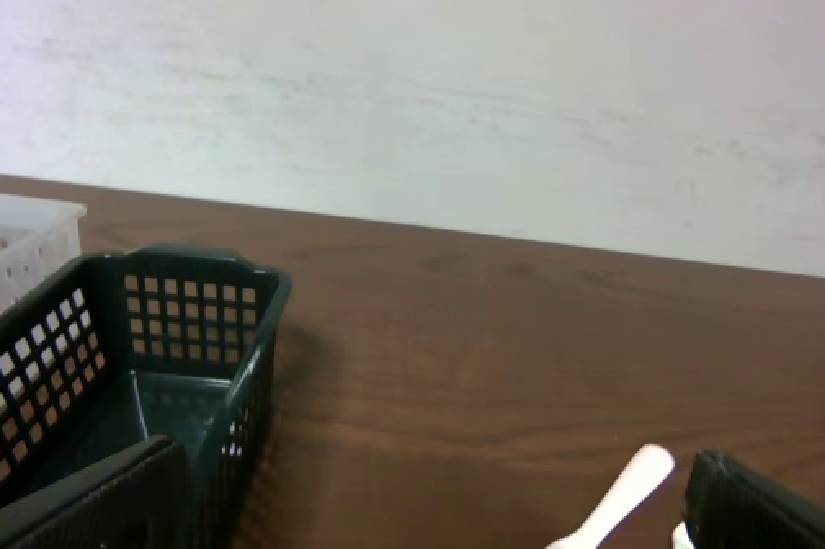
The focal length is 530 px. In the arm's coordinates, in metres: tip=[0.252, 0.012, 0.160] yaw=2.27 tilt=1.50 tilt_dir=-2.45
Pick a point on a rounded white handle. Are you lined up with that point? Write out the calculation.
Rounded white handle: at (651, 466)
Spot straight below the gripper: below the image
Offset right in the image ≈ 0.151 m
Offset up in the image ≈ 0.178 m
Image right, in the arm's axes = (cos(yaw), sin(yaw)) = (cos(2.27), sin(2.27)) = (-0.644, 0.765)
Image up, in the arm's axes = (-sin(yaw), cos(yaw)) = (-0.765, -0.644)
Move = offset right × image right + offset up × image up = 0.151 × (-0.644, 0.765) + 0.178 × (-0.765, -0.644) = (-0.233, 0.001) m
New position = tip + move = (0.252, 0.012) + (-0.233, 0.001) = (0.019, 0.013) m
Distance to move = √((-0.233)² + 0.001²) = 0.233 m
Lined up (within 0.02 m)? 0.233 ≥ 0.02, so no
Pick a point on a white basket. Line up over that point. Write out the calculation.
White basket: at (4, 229)
Spot straight below the gripper: below the image
Offset right in the image ≈ -0.288 m
Offset up in the image ≈ 0.266 m
Image right, in the arm's axes = (cos(yaw), sin(yaw)) = (cos(2.27), sin(2.27)) = (-0.644, 0.765)
Image up, in the arm's axes = (-sin(yaw), cos(yaw)) = (-0.765, -0.644)
Move = offset right × image right + offset up × image up = -0.288 × (-0.644, 0.765) + 0.266 × (-0.765, -0.644) = (-0.018, -0.392) m
New position = tip + move = (0.252, 0.012) + (-0.018, -0.392) = (0.234, -0.380) m
Distance to move = √((-0.018)² + (-0.392)²) = 0.392 m
Lined up already (within 0.02 m)? 0.392 ≥ 0.02, so no
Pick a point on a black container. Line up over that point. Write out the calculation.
Black container: at (123, 358)
Spot straight below the gripper: below the image
Offset right in the image ≈ -0.193 m
Offset up in the image ≈ 0.212 m
Image right, in the arm's axes = (cos(yaw), sin(yaw)) = (cos(2.27), sin(2.27)) = (-0.644, 0.765)
Image up, in the arm's axes = (-sin(yaw), cos(yaw)) = (-0.765, -0.644)
Move = offset right × image right + offset up × image up = -0.193 × (-0.644, 0.765) + 0.212 × (-0.765, -0.644) = (-0.038, -0.284) m
New position = tip + move = (0.252, 0.012) + (-0.038, -0.284) = (0.214, -0.272) m
Distance to move = √((-0.038)² + (-0.284)²) = 0.287 m
Lined up already (within 0.02 m)? 0.287 ≥ 0.02, so no
